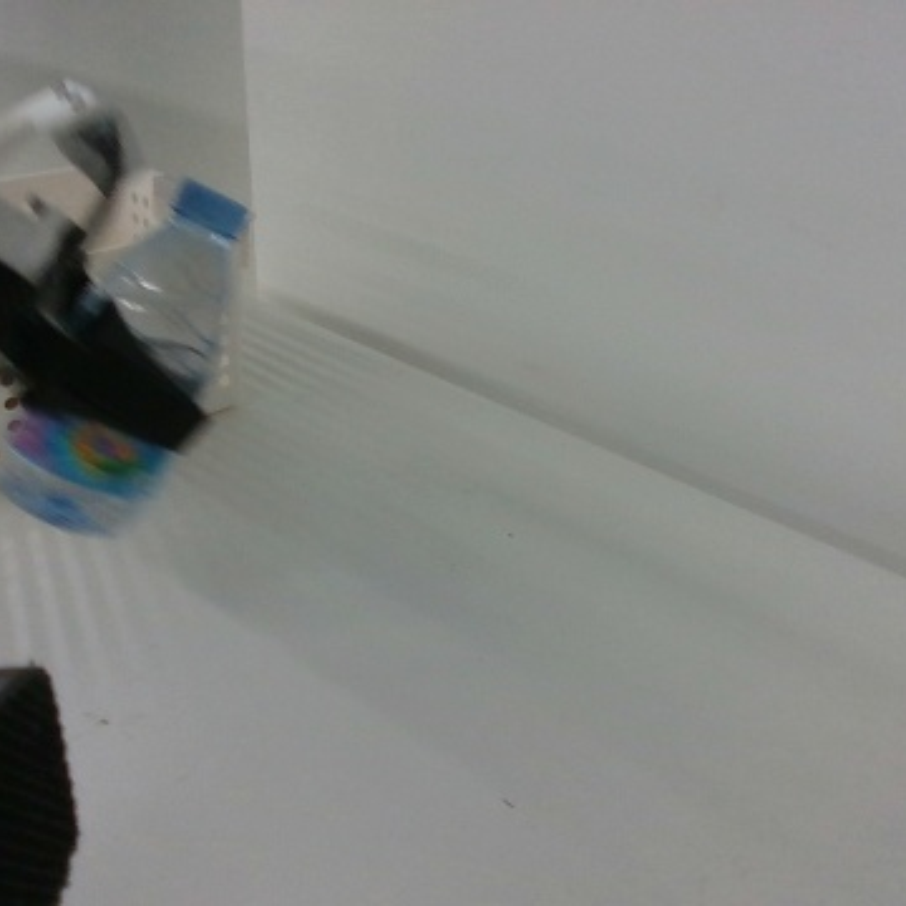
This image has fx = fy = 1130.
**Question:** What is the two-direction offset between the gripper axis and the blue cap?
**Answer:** 11.3 centimetres left and 0.6 centimetres up.

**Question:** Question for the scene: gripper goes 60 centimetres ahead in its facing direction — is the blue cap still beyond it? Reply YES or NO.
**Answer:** NO.

